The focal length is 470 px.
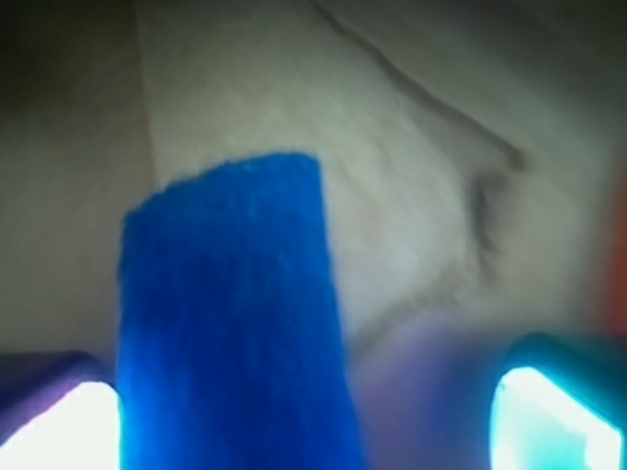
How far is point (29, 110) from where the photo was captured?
0.234 ft

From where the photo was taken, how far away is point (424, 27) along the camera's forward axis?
0.258 ft

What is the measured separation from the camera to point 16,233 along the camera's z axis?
7.0 centimetres

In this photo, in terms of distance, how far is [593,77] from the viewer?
0.258 ft

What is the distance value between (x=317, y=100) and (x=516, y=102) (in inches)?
1.35

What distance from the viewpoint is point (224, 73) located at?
76 mm

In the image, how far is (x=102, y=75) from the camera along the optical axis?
0.240 ft

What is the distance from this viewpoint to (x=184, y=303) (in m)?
0.07

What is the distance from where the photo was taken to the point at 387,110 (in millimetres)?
79

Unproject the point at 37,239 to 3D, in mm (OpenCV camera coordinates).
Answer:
(-43, 1, 71)

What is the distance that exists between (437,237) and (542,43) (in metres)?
0.04

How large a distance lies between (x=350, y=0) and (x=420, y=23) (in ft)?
0.04

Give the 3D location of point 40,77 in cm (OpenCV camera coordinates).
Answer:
(-4.4, -2.5, 7.2)

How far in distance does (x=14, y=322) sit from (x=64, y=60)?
0.04m

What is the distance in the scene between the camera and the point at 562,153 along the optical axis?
3.22 inches

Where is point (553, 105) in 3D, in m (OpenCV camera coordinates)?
(0.041, -0.022, 0.081)

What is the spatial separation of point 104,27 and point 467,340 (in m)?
0.08

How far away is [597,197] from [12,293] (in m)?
0.10
